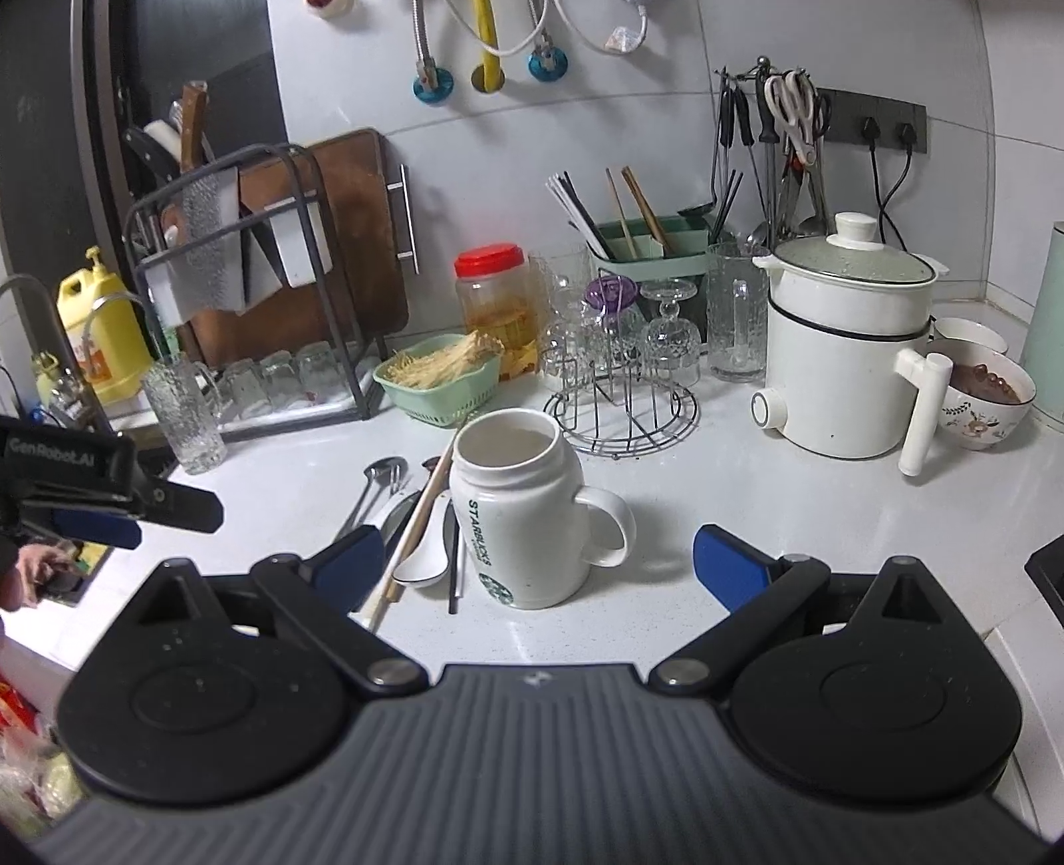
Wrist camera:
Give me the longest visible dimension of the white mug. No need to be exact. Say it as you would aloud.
One hundred forty-one millimetres.
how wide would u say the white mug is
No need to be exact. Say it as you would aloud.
Ninety millimetres.
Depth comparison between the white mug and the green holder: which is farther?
The green holder.
